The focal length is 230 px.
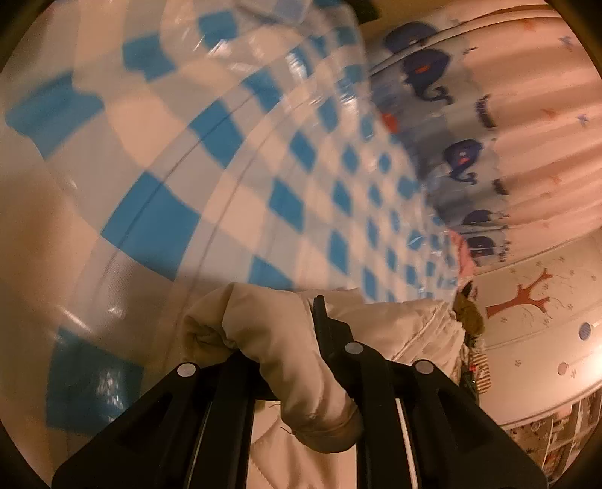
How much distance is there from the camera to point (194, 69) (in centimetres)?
15.0

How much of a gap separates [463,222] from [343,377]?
4.361 ft

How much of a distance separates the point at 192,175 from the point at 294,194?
133mm

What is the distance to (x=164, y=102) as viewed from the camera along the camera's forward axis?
13.1 cm

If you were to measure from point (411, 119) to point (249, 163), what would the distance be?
2.579 feet

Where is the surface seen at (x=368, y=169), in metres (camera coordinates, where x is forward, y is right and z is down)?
(0.481, 0.153, -0.173)

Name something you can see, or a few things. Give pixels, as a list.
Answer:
- tree decal [523,297]
- cream padded garment [278,339]

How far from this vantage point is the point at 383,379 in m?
0.06

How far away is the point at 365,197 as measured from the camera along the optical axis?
44.4 cm

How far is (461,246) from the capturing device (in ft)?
4.09

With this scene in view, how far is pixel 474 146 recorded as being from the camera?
691mm

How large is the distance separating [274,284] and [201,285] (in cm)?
7.2

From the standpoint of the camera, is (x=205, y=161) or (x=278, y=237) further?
(x=278, y=237)

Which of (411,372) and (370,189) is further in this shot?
(370,189)

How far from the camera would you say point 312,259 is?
261 millimetres

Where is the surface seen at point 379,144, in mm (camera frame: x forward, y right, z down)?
(507, 197, -252)

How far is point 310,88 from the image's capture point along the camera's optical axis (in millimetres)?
297

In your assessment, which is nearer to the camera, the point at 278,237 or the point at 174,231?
the point at 174,231
